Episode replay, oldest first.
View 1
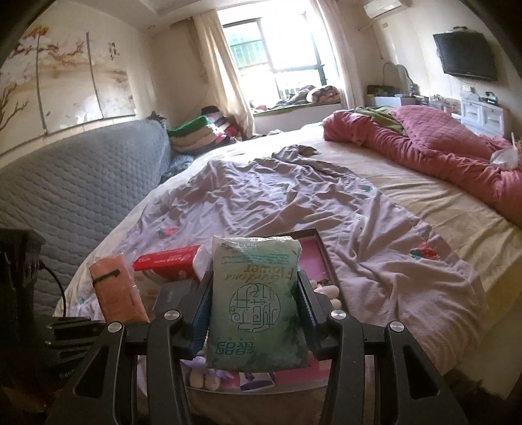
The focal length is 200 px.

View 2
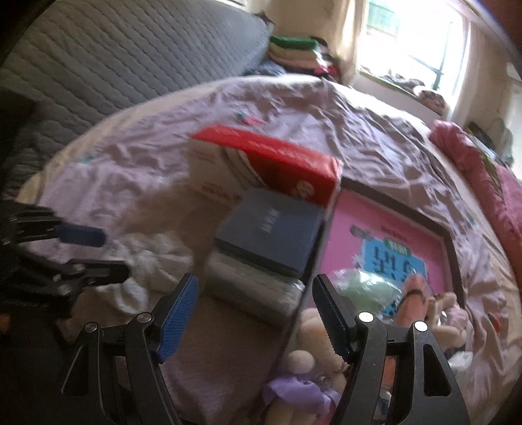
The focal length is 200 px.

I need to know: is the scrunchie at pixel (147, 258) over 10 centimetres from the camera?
Yes.

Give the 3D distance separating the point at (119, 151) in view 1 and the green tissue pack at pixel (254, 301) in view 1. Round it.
Around 139 centimetres.

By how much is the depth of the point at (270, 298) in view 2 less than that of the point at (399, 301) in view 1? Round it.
10 centimetres.

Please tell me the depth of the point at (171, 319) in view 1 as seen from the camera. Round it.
Around 7 centimetres.

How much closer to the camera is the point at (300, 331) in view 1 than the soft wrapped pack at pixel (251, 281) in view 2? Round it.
5 centimetres.

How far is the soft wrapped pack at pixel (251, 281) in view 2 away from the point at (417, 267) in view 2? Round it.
Around 23 centimetres.

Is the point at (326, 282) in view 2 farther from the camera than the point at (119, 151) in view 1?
No.

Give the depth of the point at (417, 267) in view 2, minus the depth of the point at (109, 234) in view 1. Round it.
-57 centimetres.

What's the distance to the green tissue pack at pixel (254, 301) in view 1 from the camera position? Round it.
Around 9 centimetres.

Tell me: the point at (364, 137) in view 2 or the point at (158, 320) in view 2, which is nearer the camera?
The point at (158, 320) in view 2.

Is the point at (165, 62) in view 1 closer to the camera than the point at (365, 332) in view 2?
No.

